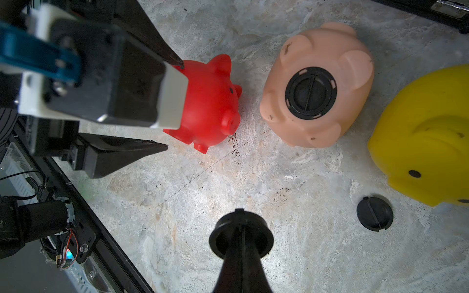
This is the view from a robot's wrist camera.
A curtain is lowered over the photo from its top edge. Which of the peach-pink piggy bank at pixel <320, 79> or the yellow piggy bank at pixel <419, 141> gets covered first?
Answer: the peach-pink piggy bank
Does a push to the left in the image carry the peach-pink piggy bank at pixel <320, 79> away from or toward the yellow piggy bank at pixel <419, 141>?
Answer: away from
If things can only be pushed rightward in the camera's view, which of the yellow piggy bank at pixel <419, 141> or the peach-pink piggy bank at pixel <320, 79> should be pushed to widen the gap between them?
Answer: the yellow piggy bank
